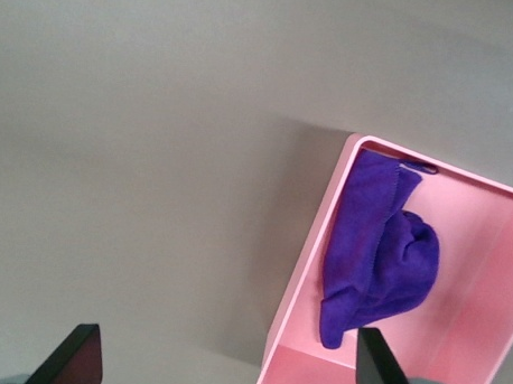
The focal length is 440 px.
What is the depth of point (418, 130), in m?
0.510
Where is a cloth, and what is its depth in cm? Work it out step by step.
Position in the image: (383, 250)
Edge pixels: (329, 244), (437, 272)
Size in pixels = sqrt((437 - 329)^2 + (272 - 244)^2) = 112 px
Actual size: about 13.0 cm
Depth = focal length * actual size / size in pixels = 440 * 13.0 / 112 = 51.1 cm
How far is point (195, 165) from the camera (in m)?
0.529
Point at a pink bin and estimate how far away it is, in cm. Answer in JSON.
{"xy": [504, 237], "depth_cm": 52.0}
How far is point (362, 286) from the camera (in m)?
0.520
